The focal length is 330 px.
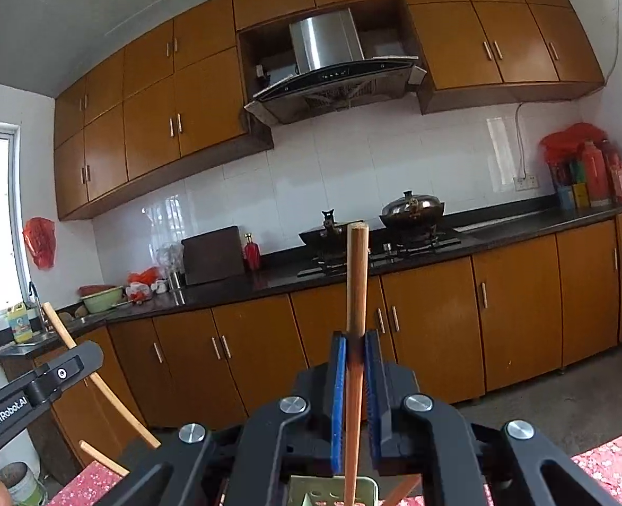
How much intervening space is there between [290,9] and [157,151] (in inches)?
41.73

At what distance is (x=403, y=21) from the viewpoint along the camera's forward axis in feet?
4.79

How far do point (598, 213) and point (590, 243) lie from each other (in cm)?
15.4

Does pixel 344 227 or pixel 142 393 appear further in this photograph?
pixel 142 393

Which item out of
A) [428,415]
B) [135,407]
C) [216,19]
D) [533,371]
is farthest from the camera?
[135,407]

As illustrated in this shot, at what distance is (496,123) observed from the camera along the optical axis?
5.319ft

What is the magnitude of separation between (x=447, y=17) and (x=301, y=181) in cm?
125.4

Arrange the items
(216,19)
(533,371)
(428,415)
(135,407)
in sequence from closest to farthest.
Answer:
(428,415) < (533,371) < (216,19) < (135,407)

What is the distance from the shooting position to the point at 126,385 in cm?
162.4

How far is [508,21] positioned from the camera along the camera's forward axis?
119.6 cm

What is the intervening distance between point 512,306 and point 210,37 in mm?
2079

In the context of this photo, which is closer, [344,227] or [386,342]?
[386,342]

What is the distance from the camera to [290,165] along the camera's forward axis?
6.212ft

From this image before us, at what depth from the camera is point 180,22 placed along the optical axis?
153.9cm

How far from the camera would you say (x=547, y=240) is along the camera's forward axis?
3.696 ft

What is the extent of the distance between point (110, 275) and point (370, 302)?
2089mm

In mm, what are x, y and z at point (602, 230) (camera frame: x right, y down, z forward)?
(1316, -110, 1054)

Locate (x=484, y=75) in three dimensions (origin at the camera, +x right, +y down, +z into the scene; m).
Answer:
(0.825, -0.894, 1.280)

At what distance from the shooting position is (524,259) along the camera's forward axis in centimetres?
115.8

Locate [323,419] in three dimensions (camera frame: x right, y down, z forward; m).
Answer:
(0.002, 0.041, 0.075)

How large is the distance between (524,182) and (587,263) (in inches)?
28.15

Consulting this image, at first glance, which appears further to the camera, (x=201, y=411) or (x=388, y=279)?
(x=201, y=411)

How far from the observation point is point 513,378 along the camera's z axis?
4.034ft
